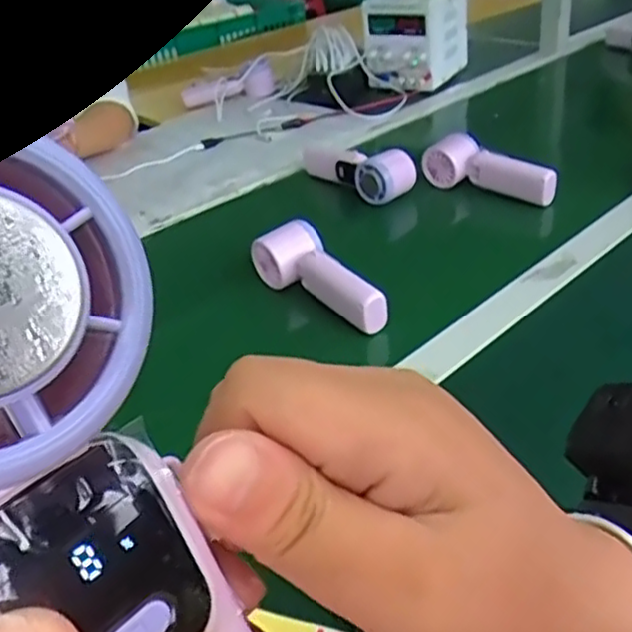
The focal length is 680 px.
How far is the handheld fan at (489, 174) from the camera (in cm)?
84.8
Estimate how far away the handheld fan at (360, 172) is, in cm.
87.8
